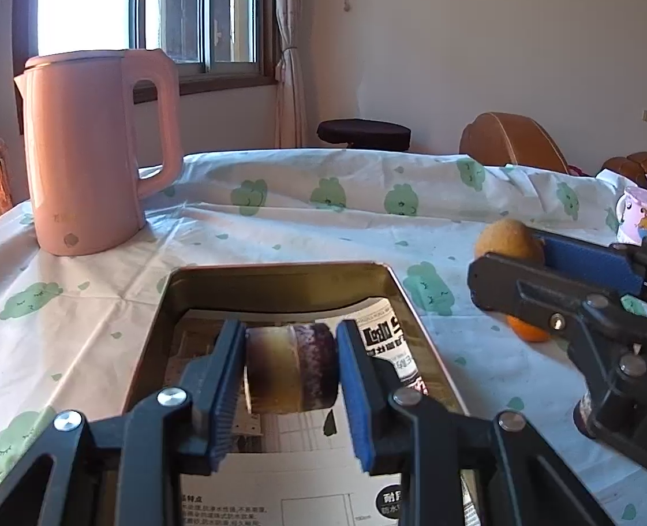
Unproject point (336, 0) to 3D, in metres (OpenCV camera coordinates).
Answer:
(0.145, -1.895, 2.054)

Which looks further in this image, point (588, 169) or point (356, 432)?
point (588, 169)

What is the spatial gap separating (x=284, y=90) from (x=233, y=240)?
2149 mm

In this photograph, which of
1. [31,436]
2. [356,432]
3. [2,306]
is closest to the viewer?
[356,432]

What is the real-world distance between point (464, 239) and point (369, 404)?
1.147 ft

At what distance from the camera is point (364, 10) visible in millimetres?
2053

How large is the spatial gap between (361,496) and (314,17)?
9.123 feet

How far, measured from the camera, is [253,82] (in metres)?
1.91

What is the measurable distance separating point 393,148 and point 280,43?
105.7cm

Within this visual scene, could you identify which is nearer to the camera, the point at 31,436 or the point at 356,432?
the point at 356,432

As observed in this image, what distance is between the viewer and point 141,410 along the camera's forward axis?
7.0cm

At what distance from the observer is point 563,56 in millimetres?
1775

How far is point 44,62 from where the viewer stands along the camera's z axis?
0.710ft

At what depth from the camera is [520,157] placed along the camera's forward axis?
3.988ft

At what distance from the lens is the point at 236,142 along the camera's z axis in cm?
189.5

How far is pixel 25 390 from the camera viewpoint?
0.16 metres

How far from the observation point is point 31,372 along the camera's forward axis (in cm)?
17.3

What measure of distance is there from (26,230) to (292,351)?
1.310 ft

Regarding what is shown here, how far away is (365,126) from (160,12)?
143.4 cm

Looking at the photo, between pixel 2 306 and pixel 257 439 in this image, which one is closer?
pixel 257 439

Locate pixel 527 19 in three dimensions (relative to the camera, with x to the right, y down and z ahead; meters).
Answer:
(1.504, -1.662, 1.737)

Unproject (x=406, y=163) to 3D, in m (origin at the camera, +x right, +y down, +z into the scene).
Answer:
(0.115, -0.134, 0.458)

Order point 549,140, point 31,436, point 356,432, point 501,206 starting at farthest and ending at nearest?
point 549,140
point 501,206
point 31,436
point 356,432
